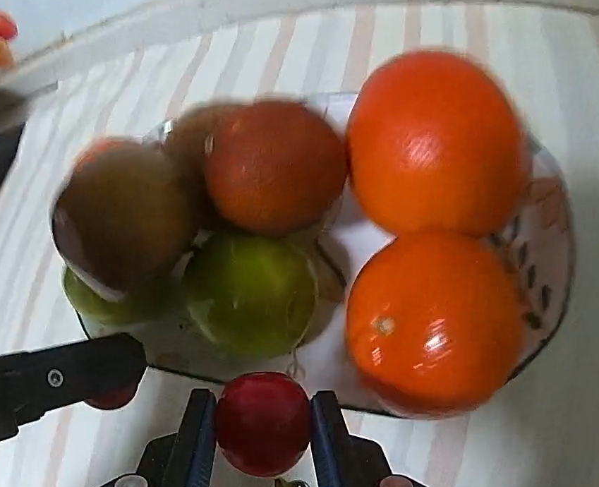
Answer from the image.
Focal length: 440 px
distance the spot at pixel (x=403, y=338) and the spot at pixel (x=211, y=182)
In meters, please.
0.087 meters
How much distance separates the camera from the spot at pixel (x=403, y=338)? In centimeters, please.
12.6 centimeters
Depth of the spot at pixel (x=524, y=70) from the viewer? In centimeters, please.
22.8 centimeters
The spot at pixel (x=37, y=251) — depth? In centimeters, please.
31.3 centimeters
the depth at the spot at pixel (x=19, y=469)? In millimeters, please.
231 millimeters
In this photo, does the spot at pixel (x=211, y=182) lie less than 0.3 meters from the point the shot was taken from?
yes
